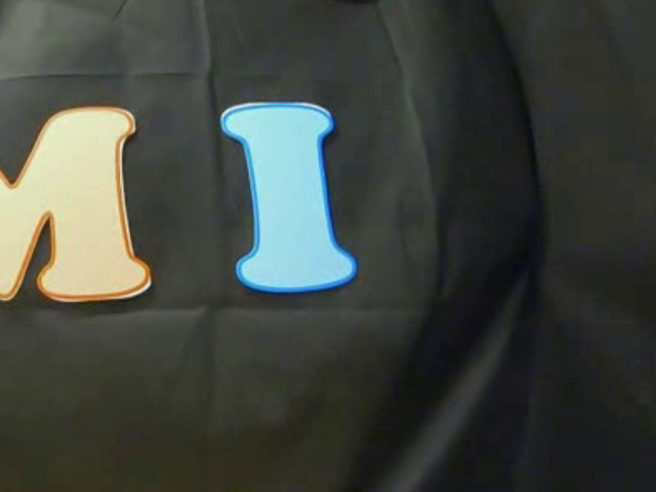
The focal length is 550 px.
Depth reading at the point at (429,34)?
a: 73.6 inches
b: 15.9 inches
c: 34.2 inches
c
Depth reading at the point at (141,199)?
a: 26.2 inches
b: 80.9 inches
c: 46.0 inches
a
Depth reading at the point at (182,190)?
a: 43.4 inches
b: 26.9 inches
b
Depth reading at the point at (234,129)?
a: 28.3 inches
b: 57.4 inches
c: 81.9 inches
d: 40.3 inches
a
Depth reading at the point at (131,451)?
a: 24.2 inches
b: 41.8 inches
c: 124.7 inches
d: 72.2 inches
a
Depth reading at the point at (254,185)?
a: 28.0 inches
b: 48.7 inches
a
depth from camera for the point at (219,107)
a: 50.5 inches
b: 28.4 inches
b
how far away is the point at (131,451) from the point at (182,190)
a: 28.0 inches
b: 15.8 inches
b
